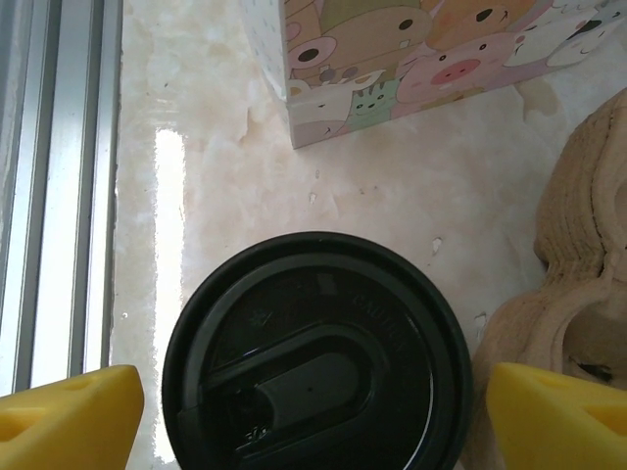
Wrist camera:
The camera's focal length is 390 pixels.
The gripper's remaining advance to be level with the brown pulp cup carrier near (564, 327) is 0.048 m.
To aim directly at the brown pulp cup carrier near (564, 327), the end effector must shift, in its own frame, down.
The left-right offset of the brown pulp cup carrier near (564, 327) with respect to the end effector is 0.096 m right.
